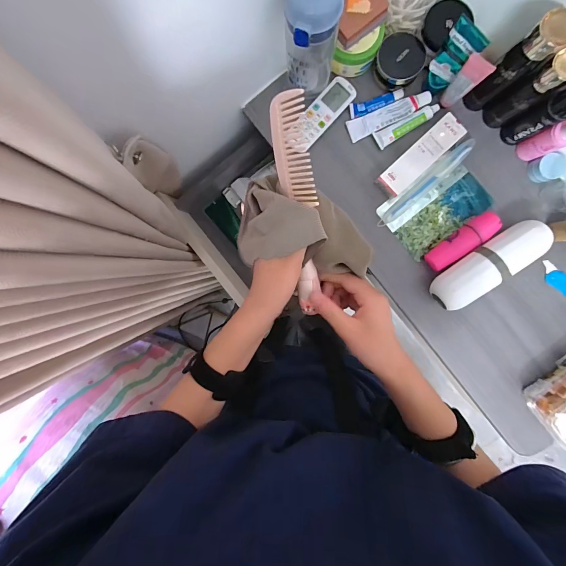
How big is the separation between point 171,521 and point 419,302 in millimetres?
497

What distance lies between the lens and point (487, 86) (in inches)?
18.88

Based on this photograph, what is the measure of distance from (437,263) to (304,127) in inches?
12.80

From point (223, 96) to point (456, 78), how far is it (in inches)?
14.55

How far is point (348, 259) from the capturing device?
322 millimetres

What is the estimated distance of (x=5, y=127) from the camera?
0.160 metres

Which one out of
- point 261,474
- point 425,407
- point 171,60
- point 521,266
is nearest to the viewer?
point 261,474

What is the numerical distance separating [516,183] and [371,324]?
0.483m

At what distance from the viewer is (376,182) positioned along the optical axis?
1.796ft

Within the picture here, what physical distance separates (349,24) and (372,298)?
43.3 centimetres

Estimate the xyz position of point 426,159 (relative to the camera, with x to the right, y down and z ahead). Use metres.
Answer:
(0.243, -0.211, 0.519)

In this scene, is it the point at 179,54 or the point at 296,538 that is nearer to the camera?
the point at 296,538

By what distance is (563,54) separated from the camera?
1.282 feet

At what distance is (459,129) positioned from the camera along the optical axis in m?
0.512

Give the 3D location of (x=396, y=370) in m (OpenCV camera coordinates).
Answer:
(0.112, 0.085, 0.312)

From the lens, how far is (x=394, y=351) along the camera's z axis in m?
0.313

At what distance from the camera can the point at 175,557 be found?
8.03 inches

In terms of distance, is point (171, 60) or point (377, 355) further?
point (171, 60)

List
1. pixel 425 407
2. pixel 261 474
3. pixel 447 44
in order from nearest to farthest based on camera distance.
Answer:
pixel 261 474
pixel 425 407
pixel 447 44

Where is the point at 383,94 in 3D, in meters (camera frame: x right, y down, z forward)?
(0.176, -0.329, 0.529)

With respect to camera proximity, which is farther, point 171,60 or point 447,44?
point 447,44

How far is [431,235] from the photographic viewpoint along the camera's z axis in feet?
1.815

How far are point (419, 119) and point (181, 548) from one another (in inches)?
24.44
